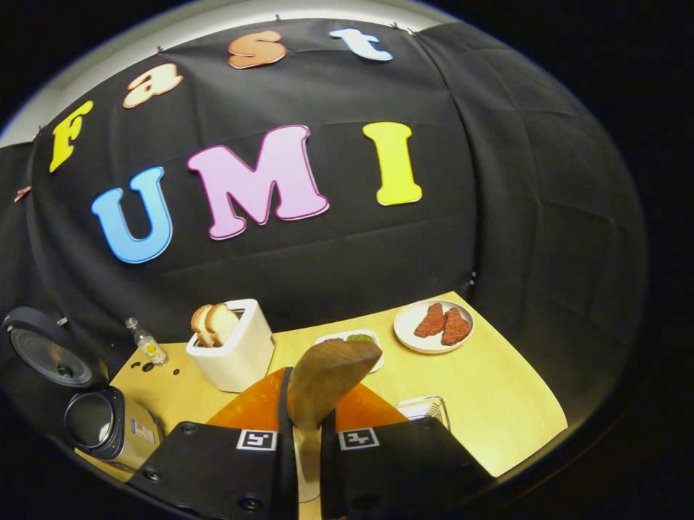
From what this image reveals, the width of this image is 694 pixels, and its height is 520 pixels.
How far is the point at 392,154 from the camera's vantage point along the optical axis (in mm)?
662

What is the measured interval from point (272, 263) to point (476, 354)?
60.9 cm

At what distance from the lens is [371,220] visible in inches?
27.78

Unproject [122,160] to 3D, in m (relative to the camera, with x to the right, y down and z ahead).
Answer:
(-0.685, -0.382, 0.401)

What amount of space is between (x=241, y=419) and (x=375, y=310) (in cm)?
77.5

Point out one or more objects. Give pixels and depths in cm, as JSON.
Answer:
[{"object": "wooden spoon", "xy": [326, 375], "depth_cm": 6.9}, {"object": "toaster", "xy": [234, 350], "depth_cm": 36.3}]

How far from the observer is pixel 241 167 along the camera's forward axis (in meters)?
0.546

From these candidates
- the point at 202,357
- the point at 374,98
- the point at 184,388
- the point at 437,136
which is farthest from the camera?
the point at 437,136

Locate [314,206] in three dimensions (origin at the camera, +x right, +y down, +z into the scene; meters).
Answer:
(-0.090, -0.172, 0.642)

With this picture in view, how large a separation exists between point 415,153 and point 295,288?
643 mm

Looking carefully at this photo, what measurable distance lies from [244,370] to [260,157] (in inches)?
23.88

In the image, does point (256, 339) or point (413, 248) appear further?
point (413, 248)

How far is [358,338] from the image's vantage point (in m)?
0.548

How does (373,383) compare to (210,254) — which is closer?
(373,383)

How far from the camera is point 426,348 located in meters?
0.458

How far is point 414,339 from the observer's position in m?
0.511

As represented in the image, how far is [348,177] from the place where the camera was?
644 mm

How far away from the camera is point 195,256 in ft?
1.908
